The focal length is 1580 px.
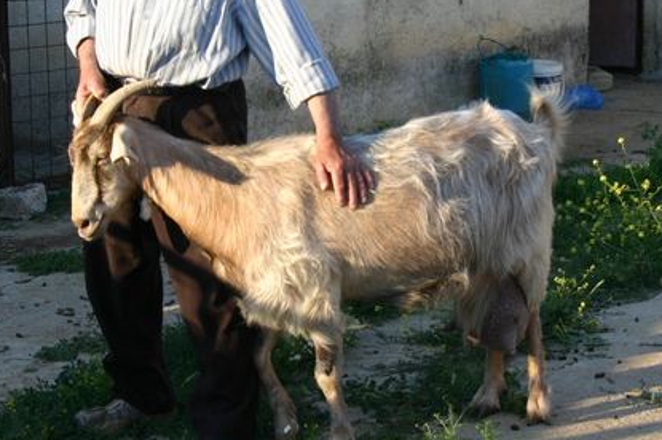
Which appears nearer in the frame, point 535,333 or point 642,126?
point 535,333

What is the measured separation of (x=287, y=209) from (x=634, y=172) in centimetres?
456

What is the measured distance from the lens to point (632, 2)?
1398 cm

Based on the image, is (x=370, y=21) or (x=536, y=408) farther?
(x=370, y=21)

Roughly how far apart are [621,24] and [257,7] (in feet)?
31.5

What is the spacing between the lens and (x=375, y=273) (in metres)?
5.15

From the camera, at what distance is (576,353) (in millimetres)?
6379

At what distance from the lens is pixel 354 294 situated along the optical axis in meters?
5.21

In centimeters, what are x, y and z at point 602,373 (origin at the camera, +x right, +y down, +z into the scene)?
(104, 59, 614)

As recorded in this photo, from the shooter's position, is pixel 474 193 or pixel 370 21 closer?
pixel 474 193

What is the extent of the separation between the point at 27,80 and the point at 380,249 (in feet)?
17.5

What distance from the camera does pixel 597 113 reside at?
12197mm

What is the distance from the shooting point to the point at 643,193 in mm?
8704

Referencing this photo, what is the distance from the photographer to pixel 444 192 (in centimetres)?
521

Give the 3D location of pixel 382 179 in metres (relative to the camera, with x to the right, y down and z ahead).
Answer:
(0.17, -0.13, 5.14)

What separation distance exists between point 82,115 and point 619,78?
9426 millimetres

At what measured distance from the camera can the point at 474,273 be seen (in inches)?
212

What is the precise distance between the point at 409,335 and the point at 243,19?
6.85 ft

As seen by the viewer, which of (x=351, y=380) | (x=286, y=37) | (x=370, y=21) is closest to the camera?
(x=286, y=37)

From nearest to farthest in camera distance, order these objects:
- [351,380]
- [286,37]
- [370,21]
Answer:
1. [286,37]
2. [351,380]
3. [370,21]

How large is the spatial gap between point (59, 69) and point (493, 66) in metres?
3.28

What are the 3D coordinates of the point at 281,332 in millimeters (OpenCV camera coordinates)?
(-168, 380, 5379)

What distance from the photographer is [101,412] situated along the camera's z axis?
5.54 metres
